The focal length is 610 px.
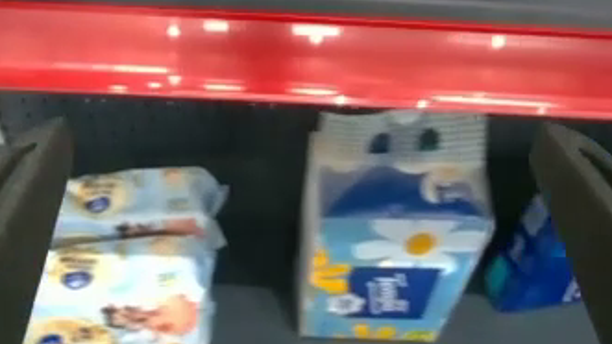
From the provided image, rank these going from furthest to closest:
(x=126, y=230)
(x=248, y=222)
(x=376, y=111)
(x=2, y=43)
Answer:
(x=248, y=222)
(x=126, y=230)
(x=376, y=111)
(x=2, y=43)

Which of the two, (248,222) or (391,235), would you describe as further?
(248,222)

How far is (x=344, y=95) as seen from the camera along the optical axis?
277 millimetres

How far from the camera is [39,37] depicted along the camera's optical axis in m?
0.261

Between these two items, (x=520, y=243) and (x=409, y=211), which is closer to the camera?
(x=409, y=211)

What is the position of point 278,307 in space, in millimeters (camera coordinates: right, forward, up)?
(-29, 640, -142)

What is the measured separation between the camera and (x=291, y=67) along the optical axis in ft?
0.892

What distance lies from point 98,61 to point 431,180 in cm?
30.8

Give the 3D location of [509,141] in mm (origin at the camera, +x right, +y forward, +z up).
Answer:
(240, 745, 36)

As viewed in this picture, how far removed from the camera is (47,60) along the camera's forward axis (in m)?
0.264

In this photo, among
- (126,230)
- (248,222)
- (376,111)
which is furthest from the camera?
(248,222)

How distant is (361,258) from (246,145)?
0.305m

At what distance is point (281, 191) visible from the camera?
2.437ft

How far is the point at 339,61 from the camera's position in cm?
27.3

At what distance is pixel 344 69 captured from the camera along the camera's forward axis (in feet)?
0.898

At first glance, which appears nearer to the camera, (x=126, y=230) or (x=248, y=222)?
(x=126, y=230)

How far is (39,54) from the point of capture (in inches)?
10.36

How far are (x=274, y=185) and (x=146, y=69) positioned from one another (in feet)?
1.588

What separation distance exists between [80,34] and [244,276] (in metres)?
0.437

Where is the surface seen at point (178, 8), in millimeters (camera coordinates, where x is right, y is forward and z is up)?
(-57, 268, 73)

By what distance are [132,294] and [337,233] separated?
0.618ft

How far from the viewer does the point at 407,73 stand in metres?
0.276

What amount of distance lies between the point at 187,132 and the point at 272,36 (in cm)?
50.0
